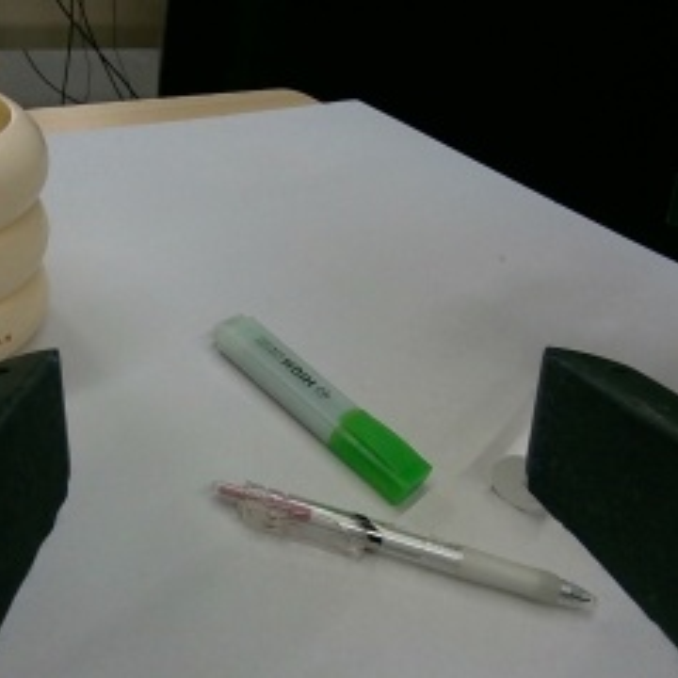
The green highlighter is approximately 2.3 cm in width.
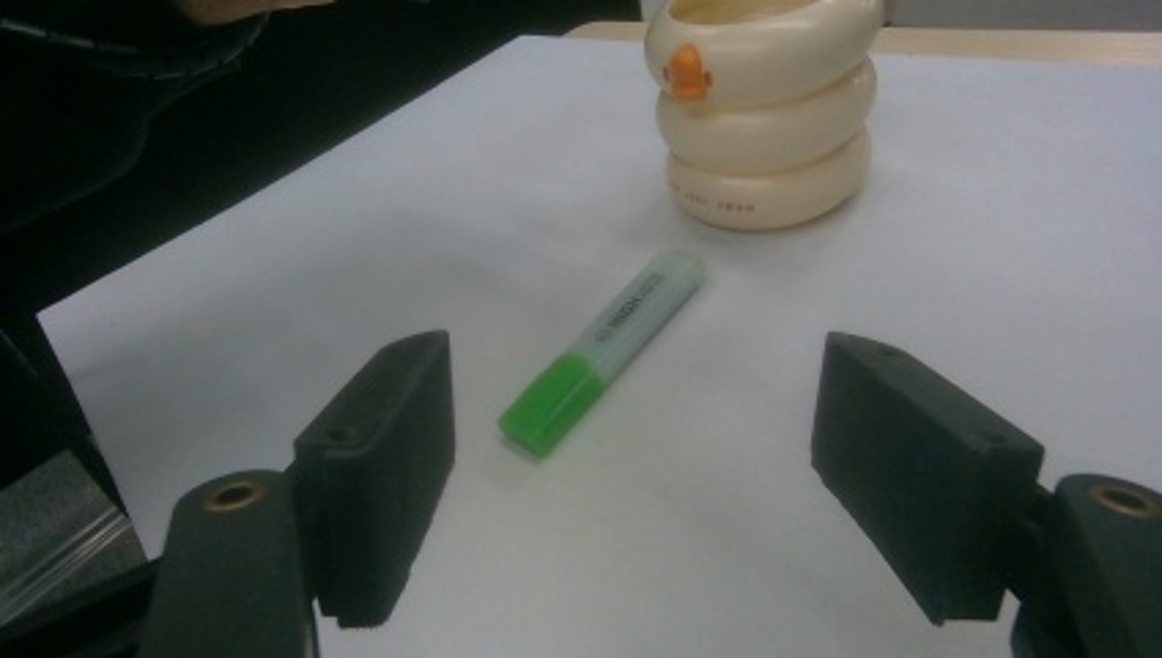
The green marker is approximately 2.2 cm in width.
